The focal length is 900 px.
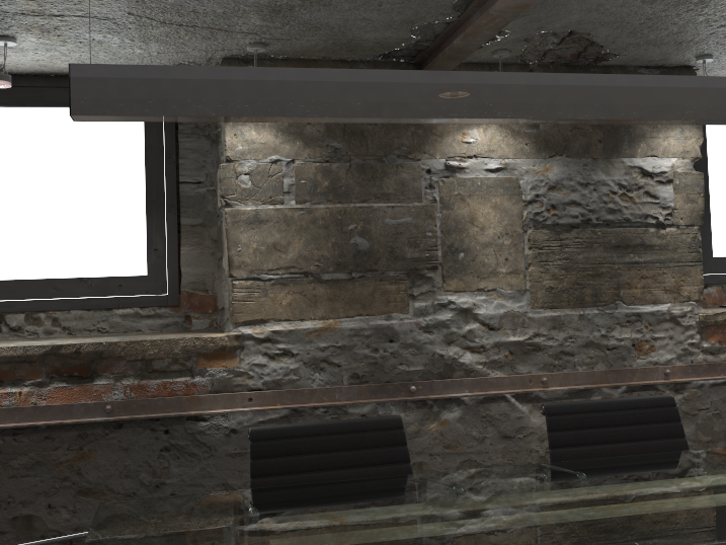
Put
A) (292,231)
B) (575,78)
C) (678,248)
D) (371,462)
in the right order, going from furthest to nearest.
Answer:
(678,248) → (292,231) → (371,462) → (575,78)

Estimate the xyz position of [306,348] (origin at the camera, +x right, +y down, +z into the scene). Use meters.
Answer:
(-0.22, 0.30, 3.53)

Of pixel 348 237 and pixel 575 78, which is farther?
pixel 348 237

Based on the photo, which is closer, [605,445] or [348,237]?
[605,445]

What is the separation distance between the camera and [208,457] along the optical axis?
11.3 ft

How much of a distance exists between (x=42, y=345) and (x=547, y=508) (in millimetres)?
2025

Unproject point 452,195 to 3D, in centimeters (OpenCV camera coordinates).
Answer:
(37, -32, 367)

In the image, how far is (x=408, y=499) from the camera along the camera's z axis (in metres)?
2.25

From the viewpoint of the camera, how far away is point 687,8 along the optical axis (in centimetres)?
300

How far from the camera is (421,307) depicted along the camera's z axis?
3631mm

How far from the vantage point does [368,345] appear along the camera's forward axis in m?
3.57

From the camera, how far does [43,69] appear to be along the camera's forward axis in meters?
3.63

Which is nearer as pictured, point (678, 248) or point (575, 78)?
point (575, 78)

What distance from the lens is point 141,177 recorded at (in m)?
3.81

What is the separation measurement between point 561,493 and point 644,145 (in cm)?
207

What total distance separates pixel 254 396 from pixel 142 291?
0.71 metres

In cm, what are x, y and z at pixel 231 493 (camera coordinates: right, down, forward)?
(-35, 58, 241)

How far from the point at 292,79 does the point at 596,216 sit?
2.12m

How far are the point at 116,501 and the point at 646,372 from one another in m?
2.32

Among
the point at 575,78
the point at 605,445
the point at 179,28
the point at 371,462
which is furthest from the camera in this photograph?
the point at 179,28

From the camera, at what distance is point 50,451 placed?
11.0 ft

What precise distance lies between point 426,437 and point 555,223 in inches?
40.6

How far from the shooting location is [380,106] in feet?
6.71
